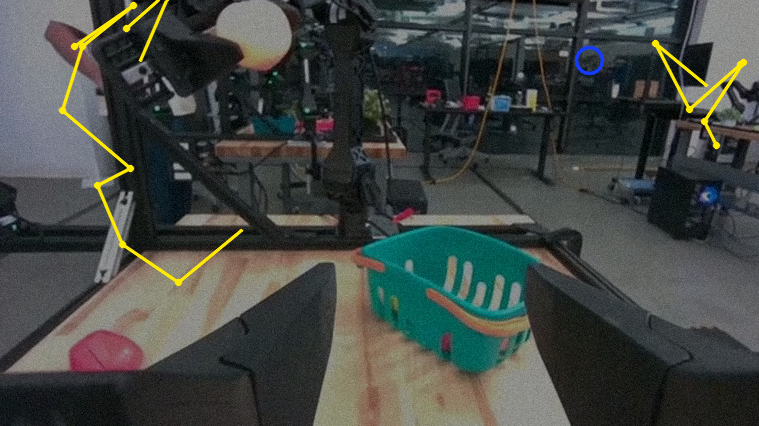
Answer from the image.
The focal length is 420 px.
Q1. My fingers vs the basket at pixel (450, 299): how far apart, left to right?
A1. right by 1.5 inches

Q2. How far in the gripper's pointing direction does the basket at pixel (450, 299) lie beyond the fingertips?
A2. around 11.0 inches

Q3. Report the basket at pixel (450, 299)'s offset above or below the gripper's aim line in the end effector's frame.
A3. down by 7.3 inches

